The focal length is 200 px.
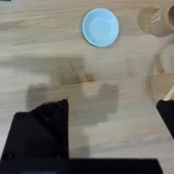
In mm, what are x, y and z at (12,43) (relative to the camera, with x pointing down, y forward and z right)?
(-88, 384, -150)

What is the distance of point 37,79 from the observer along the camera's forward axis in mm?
398

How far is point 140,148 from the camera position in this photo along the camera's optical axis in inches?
17.98

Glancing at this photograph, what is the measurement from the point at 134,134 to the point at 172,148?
100 mm

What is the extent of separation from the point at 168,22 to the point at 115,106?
0.650 feet

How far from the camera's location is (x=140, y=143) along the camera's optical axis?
45.6cm

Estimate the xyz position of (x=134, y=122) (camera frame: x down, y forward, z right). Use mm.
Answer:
(79, 451, 106)

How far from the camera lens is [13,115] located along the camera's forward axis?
38.7 cm

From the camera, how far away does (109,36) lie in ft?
1.393

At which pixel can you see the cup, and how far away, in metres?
(169, 18), 0.437 metres

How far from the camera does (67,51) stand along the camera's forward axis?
0.411m

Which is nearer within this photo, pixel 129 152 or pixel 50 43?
pixel 50 43

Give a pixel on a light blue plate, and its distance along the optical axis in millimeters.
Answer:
(101,28), 423 millimeters

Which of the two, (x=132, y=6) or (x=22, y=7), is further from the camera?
(x=132, y=6)

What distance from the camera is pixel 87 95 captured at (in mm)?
424

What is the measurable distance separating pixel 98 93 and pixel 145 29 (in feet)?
0.577

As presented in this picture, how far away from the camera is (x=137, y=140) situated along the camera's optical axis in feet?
1.490

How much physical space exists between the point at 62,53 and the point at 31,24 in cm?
8.6

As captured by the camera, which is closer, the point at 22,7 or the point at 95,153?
the point at 22,7
